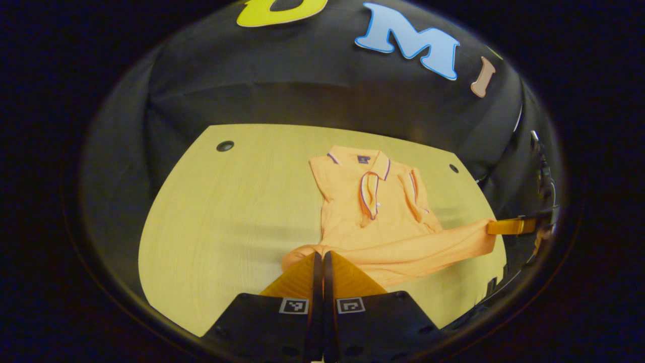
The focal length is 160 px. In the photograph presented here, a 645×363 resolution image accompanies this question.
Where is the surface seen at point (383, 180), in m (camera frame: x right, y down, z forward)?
(0.158, -0.011, 0.395)

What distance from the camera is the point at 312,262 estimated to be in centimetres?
12.0

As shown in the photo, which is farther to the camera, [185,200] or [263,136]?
[263,136]

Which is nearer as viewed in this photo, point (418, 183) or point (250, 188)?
point (250, 188)

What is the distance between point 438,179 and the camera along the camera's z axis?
45.7 centimetres

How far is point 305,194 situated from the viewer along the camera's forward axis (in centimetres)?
33.8

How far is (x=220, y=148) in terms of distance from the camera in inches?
16.27

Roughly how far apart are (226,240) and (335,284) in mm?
236

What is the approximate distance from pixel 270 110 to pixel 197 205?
0.42 meters

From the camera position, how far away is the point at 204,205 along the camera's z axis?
27.4cm

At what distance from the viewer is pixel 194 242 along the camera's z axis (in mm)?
213

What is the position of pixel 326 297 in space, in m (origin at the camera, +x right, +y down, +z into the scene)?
(0.003, 0.075, 0.072)

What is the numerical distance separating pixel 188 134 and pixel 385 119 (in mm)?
854

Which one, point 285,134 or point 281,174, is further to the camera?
point 285,134

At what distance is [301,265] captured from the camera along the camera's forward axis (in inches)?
4.58

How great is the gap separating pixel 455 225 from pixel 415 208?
0.17 metres

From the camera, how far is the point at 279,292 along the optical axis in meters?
0.07

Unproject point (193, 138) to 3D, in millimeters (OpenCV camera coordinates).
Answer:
(-593, -240, 541)

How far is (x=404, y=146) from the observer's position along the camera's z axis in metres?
0.56

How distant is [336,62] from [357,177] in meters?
0.41

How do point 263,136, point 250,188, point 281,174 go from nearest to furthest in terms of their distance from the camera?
point 250,188 < point 281,174 < point 263,136

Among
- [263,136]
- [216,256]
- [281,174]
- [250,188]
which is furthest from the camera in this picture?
[263,136]

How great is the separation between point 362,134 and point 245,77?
0.49 meters
